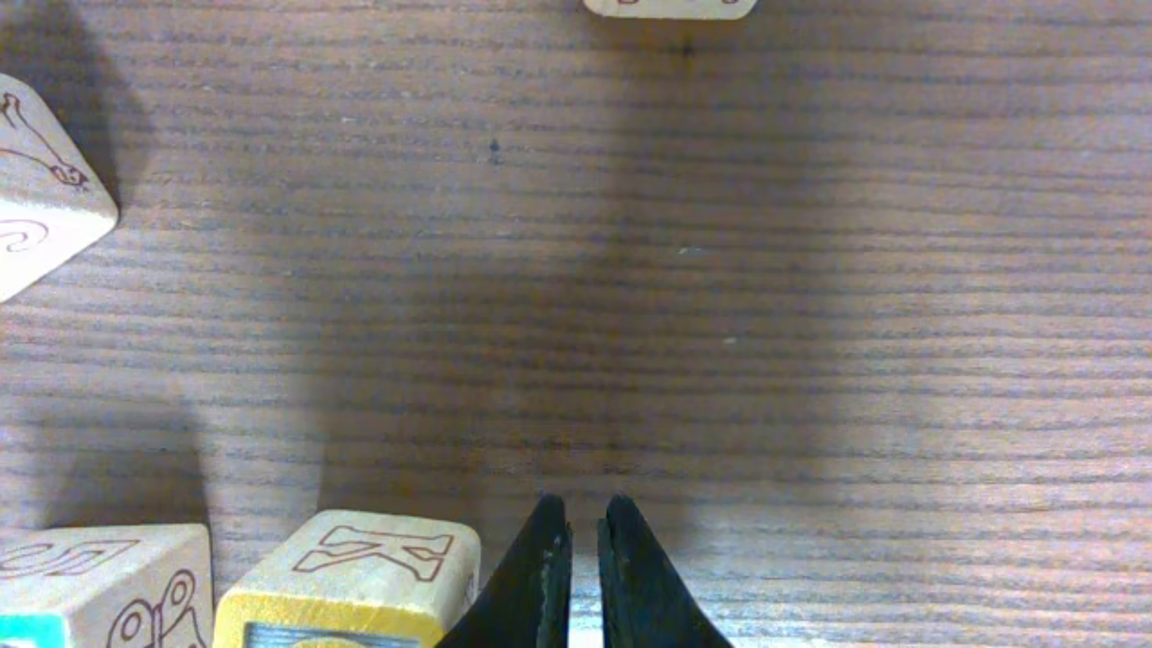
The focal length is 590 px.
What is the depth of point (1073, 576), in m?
0.11
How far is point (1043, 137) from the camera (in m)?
0.10
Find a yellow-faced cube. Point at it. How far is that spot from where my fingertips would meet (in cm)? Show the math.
Where the fingertips would meet: at (575, 531), depth ≈ 9.5 cm
Yellow-faced cube: at (366, 584), depth ≈ 8.0 cm
Forward = object depth - fingertip depth = 8.0 - 9.5 = -1.5 cm
Right of the fingertips ≈ -2.9 cm
Down from the fingertips ≈ 0.2 cm
Total distance = √(forward² + right² + down²) = √((-1.5)² + (-2.9)² + 0.2²) = 3.3 cm
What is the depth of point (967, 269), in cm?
10.6
